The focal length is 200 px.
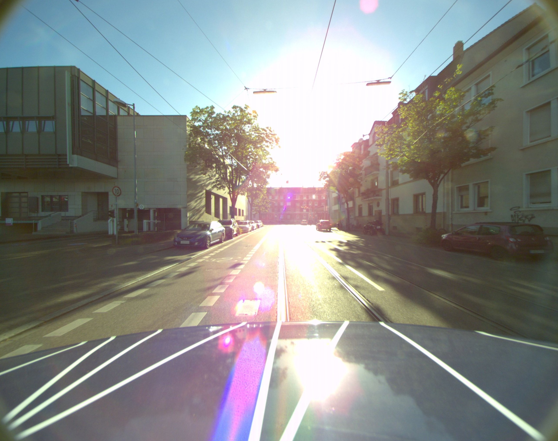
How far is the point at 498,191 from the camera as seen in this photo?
10.9 meters

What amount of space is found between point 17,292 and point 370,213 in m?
29.5

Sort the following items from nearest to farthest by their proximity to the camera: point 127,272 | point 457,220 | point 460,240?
point 127,272, point 460,240, point 457,220

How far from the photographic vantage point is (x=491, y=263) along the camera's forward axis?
7883 mm

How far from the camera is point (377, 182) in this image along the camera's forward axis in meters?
25.1

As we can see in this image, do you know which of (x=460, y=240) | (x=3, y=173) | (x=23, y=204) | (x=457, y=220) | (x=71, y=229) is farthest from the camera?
(x=23, y=204)

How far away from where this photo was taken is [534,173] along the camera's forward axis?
30.8ft

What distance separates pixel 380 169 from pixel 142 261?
25.2 m

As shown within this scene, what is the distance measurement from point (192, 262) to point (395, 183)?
71.1 feet

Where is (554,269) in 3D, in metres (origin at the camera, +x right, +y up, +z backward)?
(9.45, -1.68, -6.78)

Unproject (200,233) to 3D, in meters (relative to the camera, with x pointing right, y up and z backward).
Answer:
(-4.44, -0.72, -11.20)

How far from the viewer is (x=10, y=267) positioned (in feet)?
21.7

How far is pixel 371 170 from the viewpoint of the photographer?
25171 millimetres

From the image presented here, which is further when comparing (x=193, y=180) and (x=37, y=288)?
(x=193, y=180)

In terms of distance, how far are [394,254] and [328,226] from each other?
16.6 metres

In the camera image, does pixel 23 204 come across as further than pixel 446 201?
Yes

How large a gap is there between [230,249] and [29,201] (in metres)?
24.1

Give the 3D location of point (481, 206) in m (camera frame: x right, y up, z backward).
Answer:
(14.56, 0.97, -14.21)

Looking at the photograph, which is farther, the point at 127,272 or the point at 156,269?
the point at 156,269

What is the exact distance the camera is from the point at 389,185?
18.9m

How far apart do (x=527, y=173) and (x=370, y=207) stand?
58.2 feet

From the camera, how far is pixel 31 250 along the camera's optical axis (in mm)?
9657

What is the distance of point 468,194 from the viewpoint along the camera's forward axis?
12.9m
